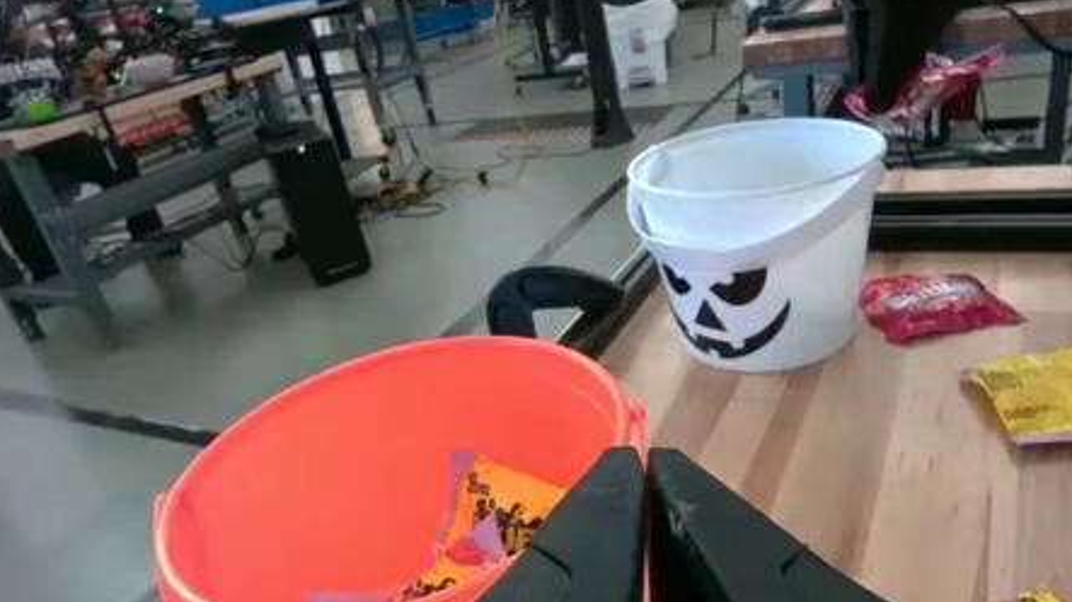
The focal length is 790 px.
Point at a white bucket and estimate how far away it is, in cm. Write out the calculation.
Pixel: (761, 281)
Edge pixels: (637, 231), (862, 265)
Span in the image = sqrt((862 - 637)**2 + (265 - 231)**2) = 228 px
Actual span ~ 12.8 cm
Depth = focal length * actual span / span in the image = 790 * 12.8 / 228 = 44.4 cm
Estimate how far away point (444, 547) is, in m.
0.324
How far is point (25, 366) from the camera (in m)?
3.014
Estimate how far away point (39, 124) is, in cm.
277.6
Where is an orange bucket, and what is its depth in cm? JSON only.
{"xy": [306, 506], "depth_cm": 29.2}
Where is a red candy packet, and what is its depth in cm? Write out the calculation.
Pixel: (918, 308)
Edge pixels: (866, 313), (993, 295)
Span in the image = sqrt((993 - 866)**2 + (313 - 295)**2) = 128 px
Actual span ~ 7.7 cm
Depth = focal length * actual span / span in the image = 790 * 7.7 / 128 = 47.5 cm
